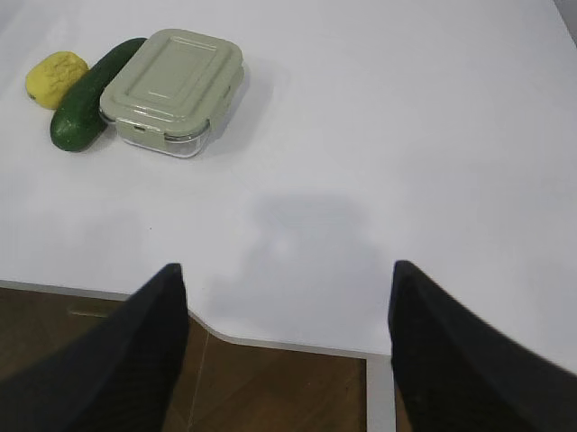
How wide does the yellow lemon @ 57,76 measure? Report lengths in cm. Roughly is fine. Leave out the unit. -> 4
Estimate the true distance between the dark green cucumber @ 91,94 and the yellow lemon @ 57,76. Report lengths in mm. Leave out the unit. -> 49
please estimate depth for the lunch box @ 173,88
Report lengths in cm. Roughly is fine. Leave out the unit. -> 40
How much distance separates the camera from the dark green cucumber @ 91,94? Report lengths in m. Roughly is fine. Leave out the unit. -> 0.41
